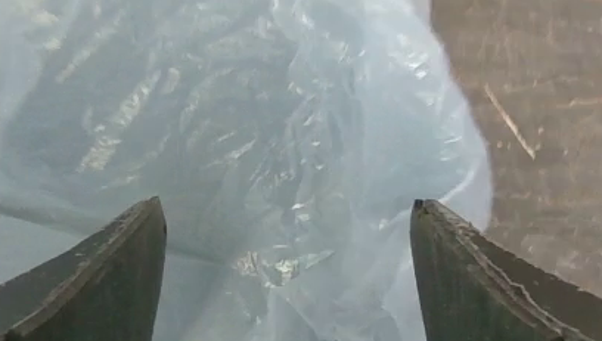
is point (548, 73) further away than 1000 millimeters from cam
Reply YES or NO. NO
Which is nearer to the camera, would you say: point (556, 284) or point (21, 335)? point (21, 335)
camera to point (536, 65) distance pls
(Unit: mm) 517
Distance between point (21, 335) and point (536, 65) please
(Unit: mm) 508
